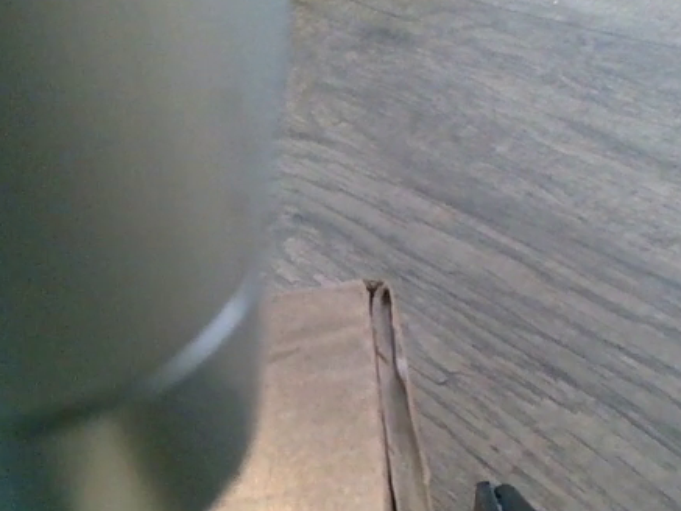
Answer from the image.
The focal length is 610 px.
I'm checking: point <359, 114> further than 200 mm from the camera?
Yep

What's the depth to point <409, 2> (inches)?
14.1 in

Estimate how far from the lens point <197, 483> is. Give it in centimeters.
6.6 cm

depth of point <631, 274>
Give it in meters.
0.189 m

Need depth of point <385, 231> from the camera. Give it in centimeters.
23.0 cm

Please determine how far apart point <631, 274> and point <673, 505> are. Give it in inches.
3.0 in

